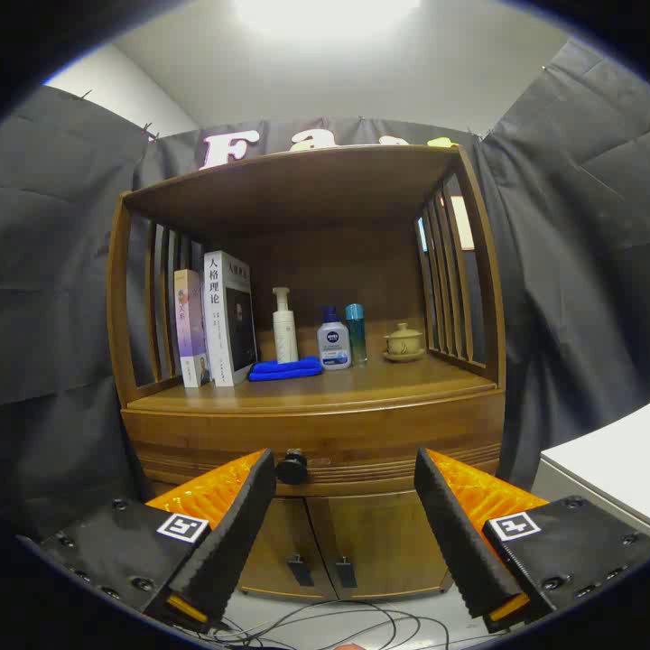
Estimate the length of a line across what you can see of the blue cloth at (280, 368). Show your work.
True size ≈ 13.0 cm
Edge pixels: (250, 372), (320, 365)
Apparent size = sqrt((320 - 250)^2 + (372 - 365)^2) = 70 px
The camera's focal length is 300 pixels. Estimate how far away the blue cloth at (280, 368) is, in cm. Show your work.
Distance = focal length * true size / apparent size = 300 * 13.0 / 70 = 55.7 cm
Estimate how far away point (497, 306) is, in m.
0.32
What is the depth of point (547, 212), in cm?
93.7
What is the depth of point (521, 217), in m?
1.07
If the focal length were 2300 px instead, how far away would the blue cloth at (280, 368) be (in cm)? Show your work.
Distance = focal length * true size / apparent size = 2300 * 13.0 / 70 = 427.1 cm
